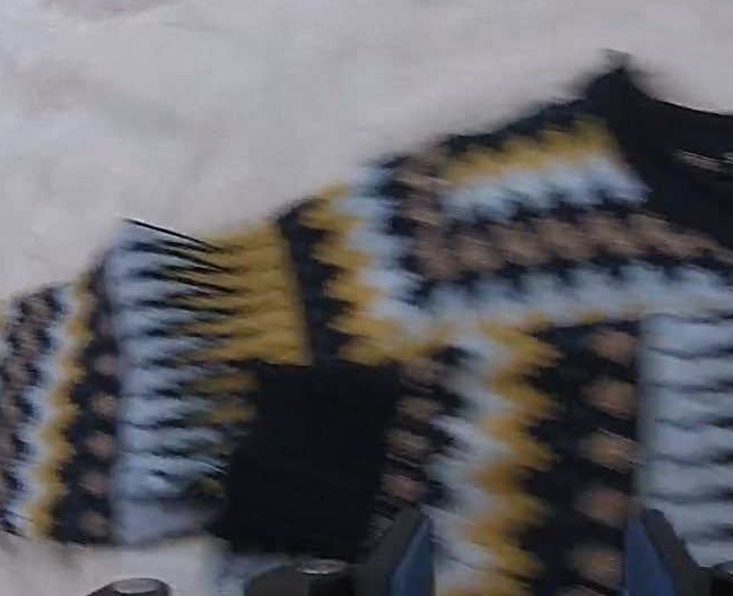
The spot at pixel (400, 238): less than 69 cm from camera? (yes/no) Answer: yes
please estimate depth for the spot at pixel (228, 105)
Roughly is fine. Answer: about 42 cm
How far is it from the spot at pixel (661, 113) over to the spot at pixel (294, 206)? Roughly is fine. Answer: about 16 cm
